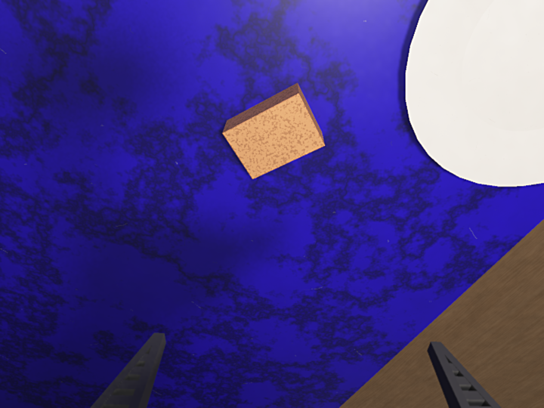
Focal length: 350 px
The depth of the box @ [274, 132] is 13.2 in.
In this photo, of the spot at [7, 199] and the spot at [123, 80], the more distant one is the spot at [7, 199].
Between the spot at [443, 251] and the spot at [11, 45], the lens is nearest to the spot at [11, 45].
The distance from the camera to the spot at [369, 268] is 18.9 in.
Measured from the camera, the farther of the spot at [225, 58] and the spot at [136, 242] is the spot at [136, 242].
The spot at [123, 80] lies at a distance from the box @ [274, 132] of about 6.2 in.
